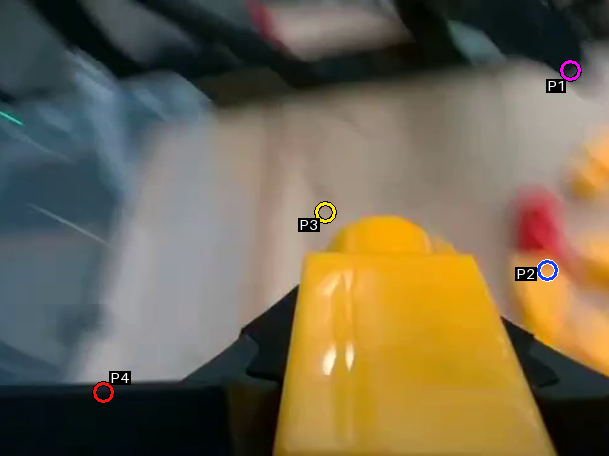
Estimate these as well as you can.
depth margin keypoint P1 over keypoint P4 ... 22 centimetres
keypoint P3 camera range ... 42 centimetres
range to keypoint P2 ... 29 centimetres
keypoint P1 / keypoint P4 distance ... 31 centimetres
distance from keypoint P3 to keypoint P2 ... 21 centimetres
